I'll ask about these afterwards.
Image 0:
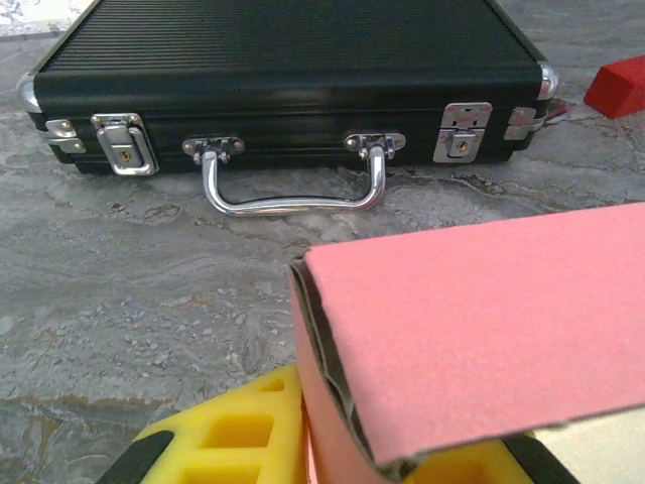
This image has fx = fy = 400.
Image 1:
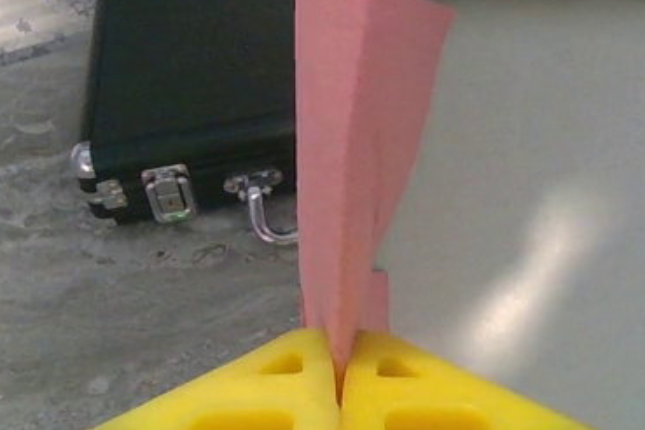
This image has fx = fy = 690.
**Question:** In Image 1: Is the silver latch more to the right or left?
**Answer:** Left

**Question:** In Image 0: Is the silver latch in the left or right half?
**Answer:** Right

